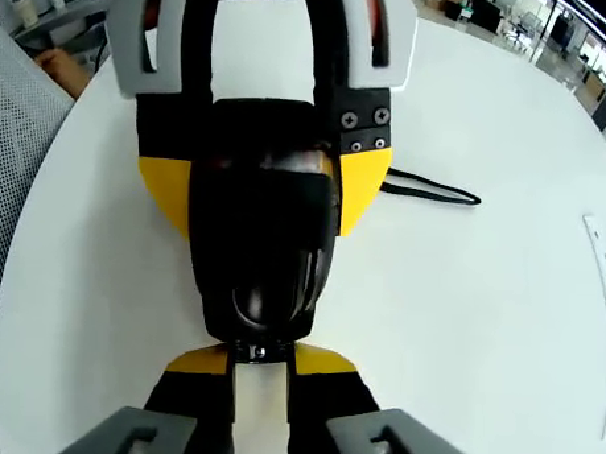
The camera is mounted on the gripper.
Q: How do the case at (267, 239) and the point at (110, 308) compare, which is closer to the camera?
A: The case at (267, 239).
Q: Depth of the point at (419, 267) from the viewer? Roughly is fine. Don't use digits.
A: Fifteen centimetres.
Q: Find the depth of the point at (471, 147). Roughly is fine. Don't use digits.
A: Twenty-one centimetres.
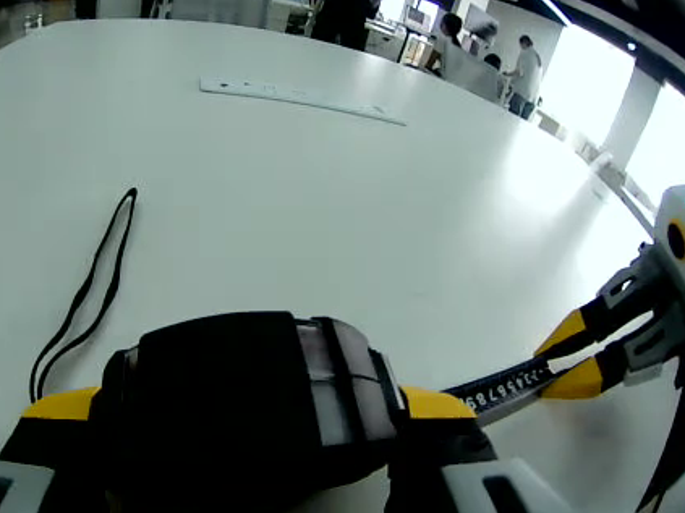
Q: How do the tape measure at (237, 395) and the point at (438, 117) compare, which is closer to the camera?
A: The tape measure at (237, 395).
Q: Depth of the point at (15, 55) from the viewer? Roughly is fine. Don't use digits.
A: Thirty centimetres.
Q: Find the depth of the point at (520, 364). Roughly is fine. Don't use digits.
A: Twenty centimetres.
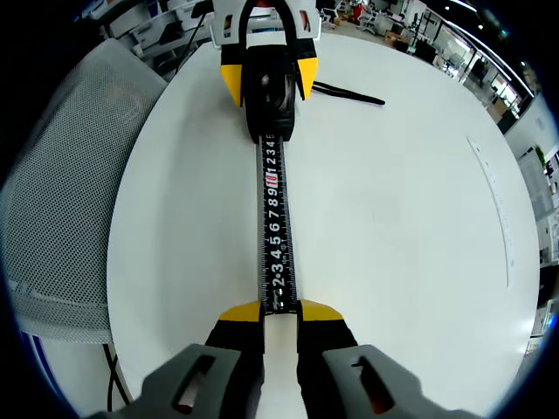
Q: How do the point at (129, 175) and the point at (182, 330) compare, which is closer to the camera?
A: The point at (182, 330).
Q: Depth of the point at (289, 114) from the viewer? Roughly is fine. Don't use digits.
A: Fourteen centimetres.
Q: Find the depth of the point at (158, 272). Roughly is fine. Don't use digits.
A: Thirteen centimetres.
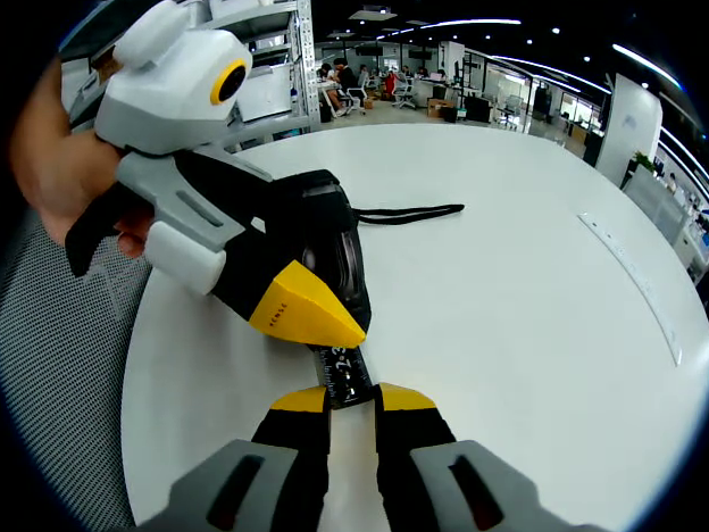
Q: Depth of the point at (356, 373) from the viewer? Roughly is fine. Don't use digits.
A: Eleven centimetres.
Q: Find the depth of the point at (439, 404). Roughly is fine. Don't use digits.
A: Eleven centimetres.
